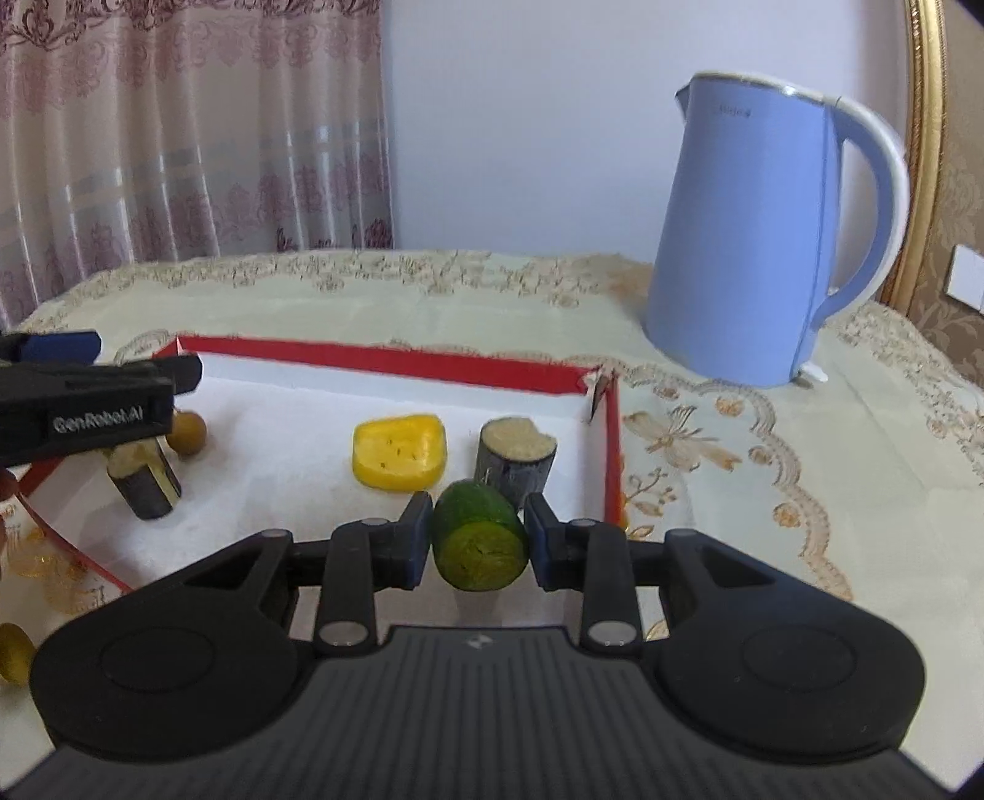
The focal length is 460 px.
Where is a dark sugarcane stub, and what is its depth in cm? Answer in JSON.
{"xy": [517, 459], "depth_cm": 19.3}
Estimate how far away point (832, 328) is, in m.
0.396
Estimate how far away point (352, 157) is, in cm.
112.9
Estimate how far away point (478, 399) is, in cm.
27.1
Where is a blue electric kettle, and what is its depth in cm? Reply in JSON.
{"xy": [751, 234], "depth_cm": 26.3}
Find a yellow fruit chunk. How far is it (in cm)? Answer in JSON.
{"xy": [400, 454], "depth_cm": 21.5}
